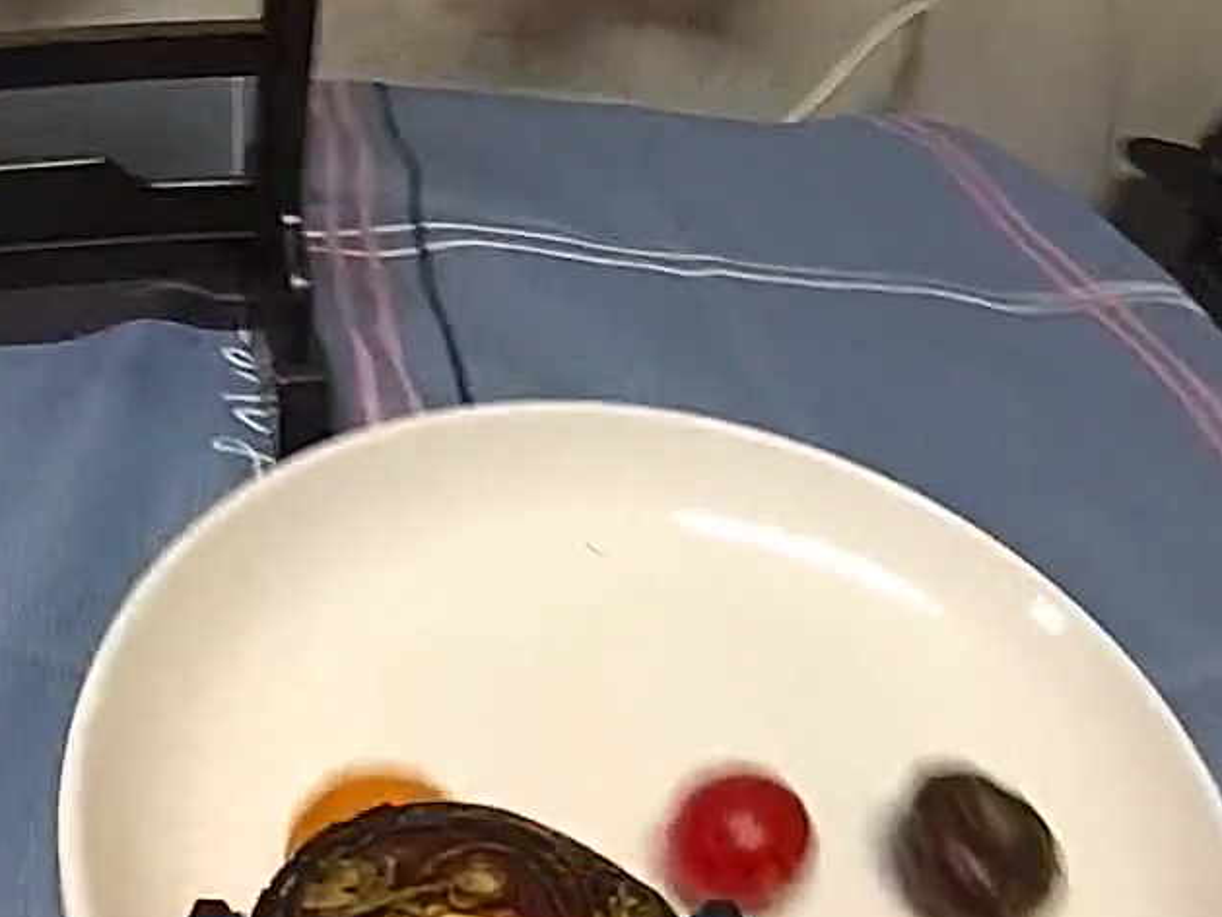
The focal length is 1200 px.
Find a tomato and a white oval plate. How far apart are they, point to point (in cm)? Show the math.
Tomato: at (743, 838), depth ≈ 22.5 cm
White oval plate: at (548, 611), depth ≈ 29.5 cm
Gap across the image ≈ 5.6 cm
Depth gap = 29.5 - 22.5 = 7.0 cm
Straight-line distance = sqrt(gap across the image^2 + depth gap^2) = sqrt(5.6^2 + 7.0^2) = 9.0 cm
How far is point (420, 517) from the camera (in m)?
0.294
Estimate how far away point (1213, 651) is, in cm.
33.2
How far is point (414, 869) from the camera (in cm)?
11.0
